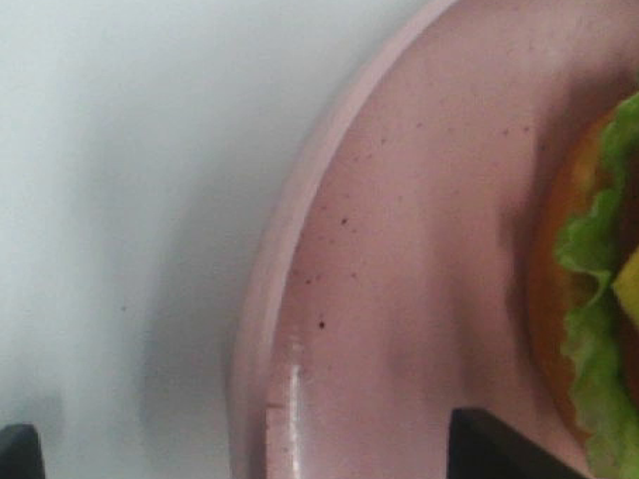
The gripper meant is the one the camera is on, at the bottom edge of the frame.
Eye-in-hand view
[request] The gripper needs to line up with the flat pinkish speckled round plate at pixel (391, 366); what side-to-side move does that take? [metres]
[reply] 0.037 to the right
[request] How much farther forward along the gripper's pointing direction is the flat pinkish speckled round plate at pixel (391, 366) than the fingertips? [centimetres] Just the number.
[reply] 4.4
